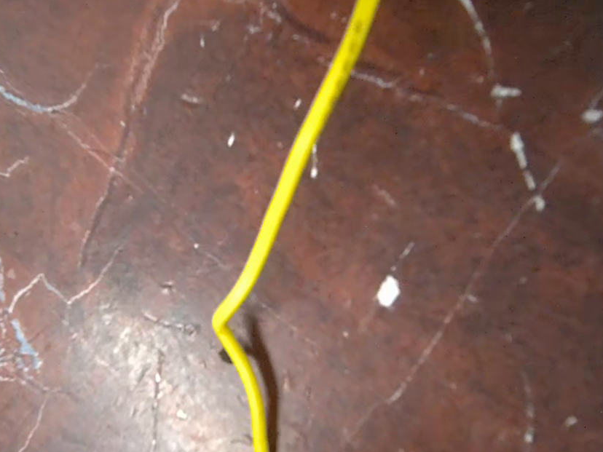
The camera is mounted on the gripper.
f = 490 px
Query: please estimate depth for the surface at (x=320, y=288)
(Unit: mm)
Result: 99 millimetres.
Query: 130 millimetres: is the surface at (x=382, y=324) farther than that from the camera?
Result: No.
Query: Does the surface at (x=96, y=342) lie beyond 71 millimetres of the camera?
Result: Yes.
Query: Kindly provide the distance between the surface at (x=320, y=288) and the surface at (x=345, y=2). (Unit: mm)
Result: 55 millimetres.
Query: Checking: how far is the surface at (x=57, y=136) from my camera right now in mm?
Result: 114 millimetres.
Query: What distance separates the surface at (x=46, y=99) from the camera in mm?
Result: 116 millimetres.
